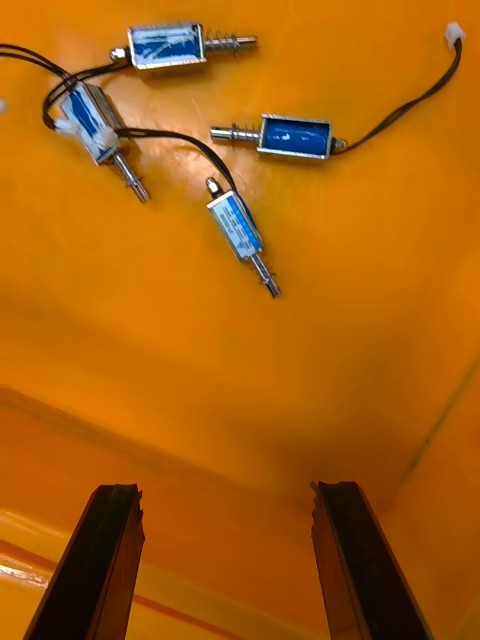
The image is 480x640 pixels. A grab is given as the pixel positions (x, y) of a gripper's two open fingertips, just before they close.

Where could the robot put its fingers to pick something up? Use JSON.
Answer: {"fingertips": [[189, 1], [201, 98]]}

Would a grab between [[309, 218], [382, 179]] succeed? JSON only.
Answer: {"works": false, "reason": "misses"}

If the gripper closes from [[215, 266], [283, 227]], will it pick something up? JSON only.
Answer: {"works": true}

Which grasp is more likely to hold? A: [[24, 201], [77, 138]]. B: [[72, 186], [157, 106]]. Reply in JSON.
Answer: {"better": "B", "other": "finger_hits_object"}

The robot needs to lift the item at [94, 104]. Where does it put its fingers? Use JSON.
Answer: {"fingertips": [[81, 174], [148, 123]]}

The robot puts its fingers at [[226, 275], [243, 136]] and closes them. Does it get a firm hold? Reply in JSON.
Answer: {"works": false, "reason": "slips"}

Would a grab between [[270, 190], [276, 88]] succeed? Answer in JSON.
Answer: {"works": true}

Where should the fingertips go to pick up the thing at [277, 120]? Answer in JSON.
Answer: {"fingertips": [[262, 183], [277, 92]]}

